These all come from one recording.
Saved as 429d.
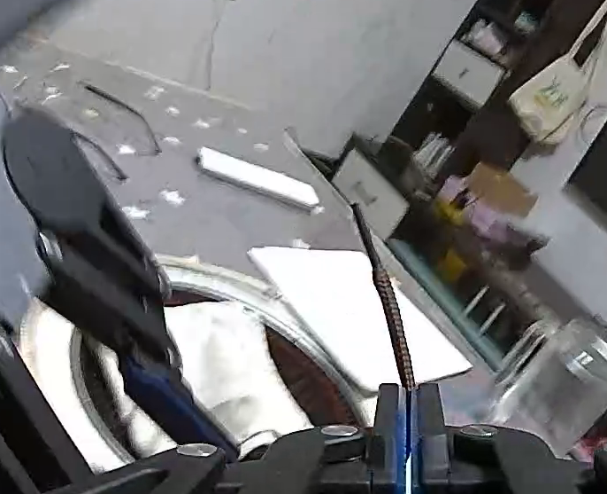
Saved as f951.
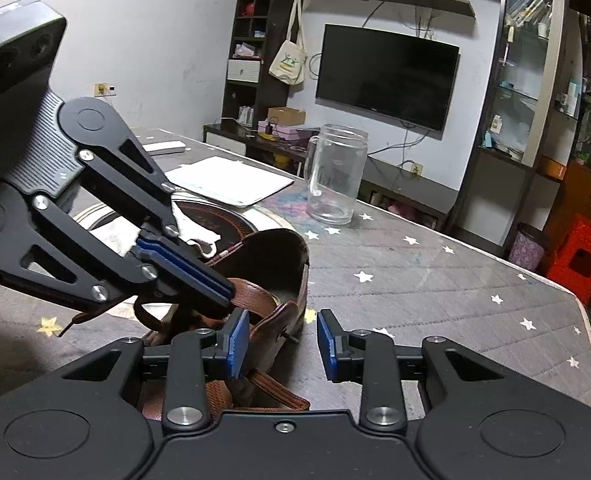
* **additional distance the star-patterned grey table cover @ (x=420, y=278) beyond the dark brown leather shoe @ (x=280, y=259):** 4.9 in
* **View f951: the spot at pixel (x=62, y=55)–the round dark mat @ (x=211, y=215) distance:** 75.6 in
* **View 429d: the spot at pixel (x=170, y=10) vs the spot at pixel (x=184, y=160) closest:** the spot at pixel (x=184, y=160)
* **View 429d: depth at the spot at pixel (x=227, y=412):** 17.0 in
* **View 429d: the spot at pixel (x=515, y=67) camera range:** 99.2 in
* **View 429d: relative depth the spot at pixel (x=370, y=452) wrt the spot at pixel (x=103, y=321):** -3.5 in
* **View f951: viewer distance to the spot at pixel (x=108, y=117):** 6.8 in
